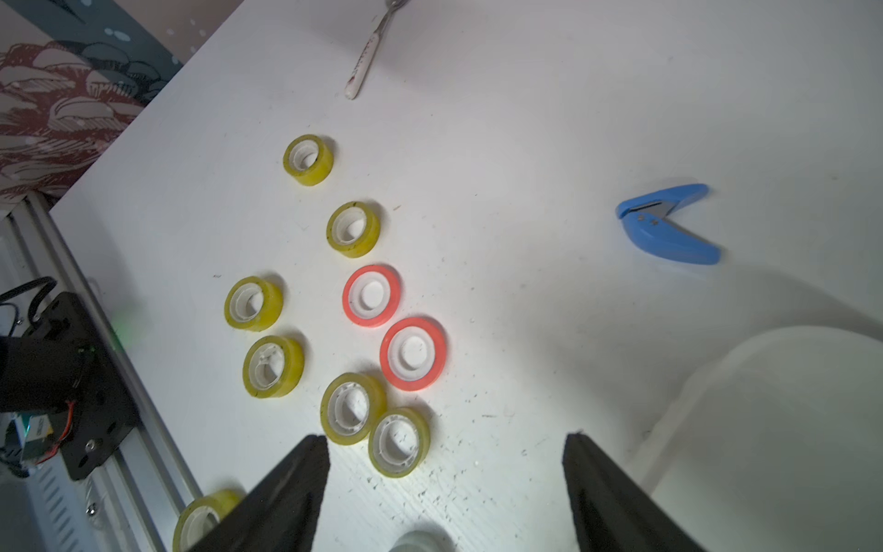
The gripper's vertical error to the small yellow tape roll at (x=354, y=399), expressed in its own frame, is 0.112 meters down.
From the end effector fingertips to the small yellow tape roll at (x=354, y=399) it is 0.181 meters.
